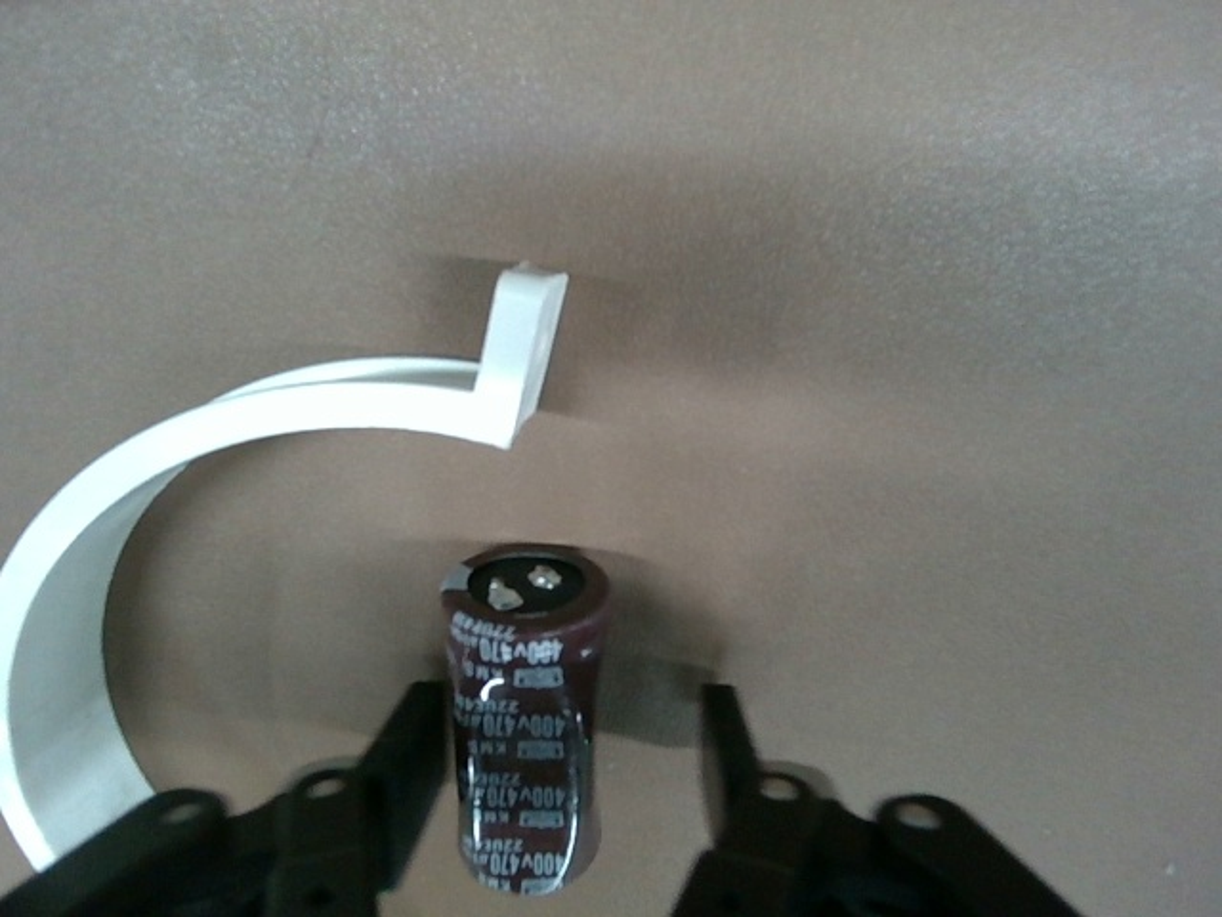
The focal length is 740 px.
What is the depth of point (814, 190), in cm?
12.0
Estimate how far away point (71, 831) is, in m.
0.15
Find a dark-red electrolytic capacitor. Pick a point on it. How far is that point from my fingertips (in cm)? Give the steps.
Where the fingertips would meet: at (570, 746), depth: about 16.4 cm
Dark-red electrolytic capacitor: at (526, 715), depth: about 12.6 cm
Ahead = object depth - fingertip depth = 12.6 - 16.4 = -3.8 cm
Right of the fingertips: about -0.5 cm
Down from the fingertips: about -2.0 cm
Distance = sqrt(ahead^2 + right^2 + down^2) = sqrt((-3.8)^2 + (-0.5)^2 + (-2.0)^2) = 4.3 cm
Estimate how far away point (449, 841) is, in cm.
17.5
